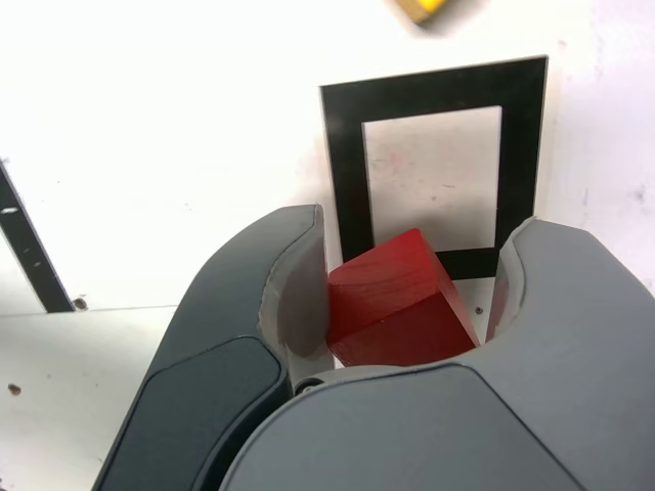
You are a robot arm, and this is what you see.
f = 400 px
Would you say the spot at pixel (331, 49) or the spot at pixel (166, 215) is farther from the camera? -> spot at pixel (166, 215)
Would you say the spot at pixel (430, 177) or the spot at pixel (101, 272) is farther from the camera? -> spot at pixel (101, 272)
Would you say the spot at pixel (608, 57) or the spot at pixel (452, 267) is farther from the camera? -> spot at pixel (452, 267)
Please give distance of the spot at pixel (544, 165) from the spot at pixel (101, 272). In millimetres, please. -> 244
